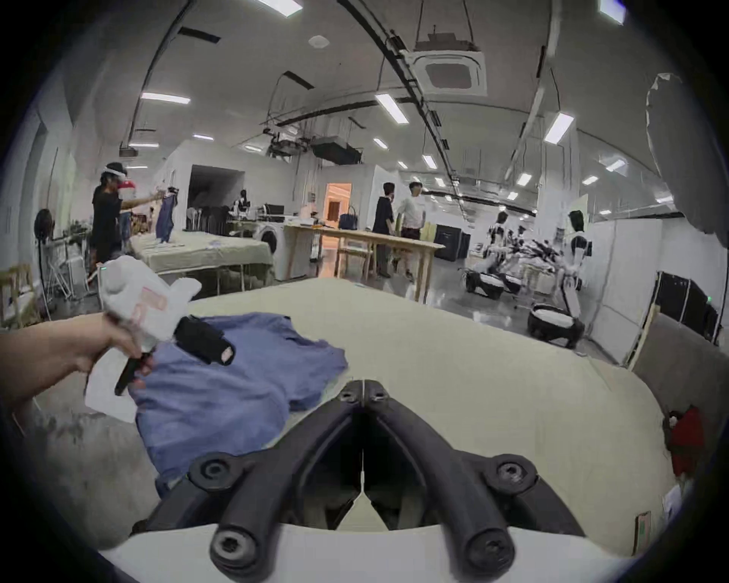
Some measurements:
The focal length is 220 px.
Query: How far apart, point to point, are the spot at pixel (x=207, y=413) and the spot at pixel (x=328, y=183)? Give it in m. Use a full sentence.
Result: distance from the spot at pixel (x=207, y=413) to the spot at pixel (x=328, y=183) is roughly 8.28 m
Query: Which is the far one, the spot at pixel (x=328, y=183) or the spot at pixel (x=248, y=171)? Use a full sentence.
Result: Comparing the spot at pixel (x=328, y=183) with the spot at pixel (x=248, y=171), the object at greater depth is the spot at pixel (x=328, y=183).
Query: Tell me the distance from the viewpoint to the spot at pixel (x=451, y=116). Give it in m. Use a full sentence.
Result: The estimated depth of the spot at pixel (x=451, y=116) from the camera is 4.85 m.
Query: How far back from the lens is the spot at pixel (x=436, y=229)? Give it in m. Use a full sentence.
Result: In camera coordinates, the spot at pixel (x=436, y=229) has a depth of 7.53 m.
Query: Which is at less depth: the spot at pixel (x=411, y=109) or the spot at pixel (x=546, y=270)? Use a full sentence.
Result: Of the spot at pixel (x=411, y=109) and the spot at pixel (x=546, y=270), the lower depth value goes to the spot at pixel (x=546, y=270).
Query: In this picture, how far from the camera is the spot at pixel (x=207, y=413)? Give it in m. Use a full sentence.
Result: The spot at pixel (x=207, y=413) has a depth from the camera of 0.28 m.
Query: Taking depth into account, what's the distance between the spot at pixel (x=546, y=270) and the spot at pixel (x=411, y=109)? Give it in m. Use a full sentence.
Result: The distance separating the spot at pixel (x=546, y=270) and the spot at pixel (x=411, y=109) is roughly 5.79 m.
